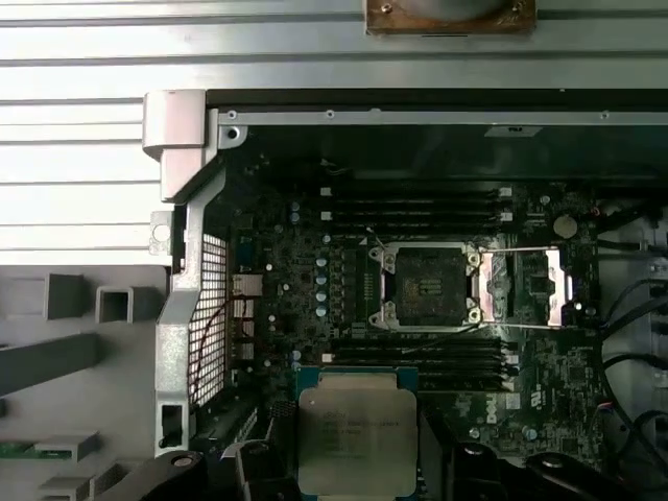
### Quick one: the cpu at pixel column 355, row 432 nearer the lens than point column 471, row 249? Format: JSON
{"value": true}

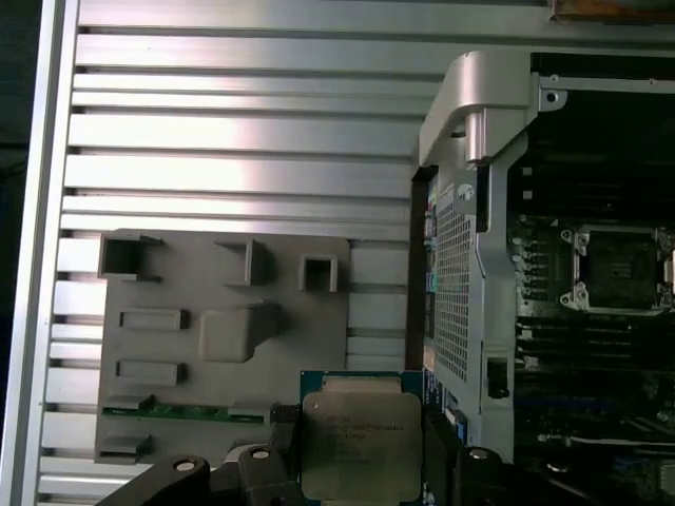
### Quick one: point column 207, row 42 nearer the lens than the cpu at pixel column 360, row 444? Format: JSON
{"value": false}

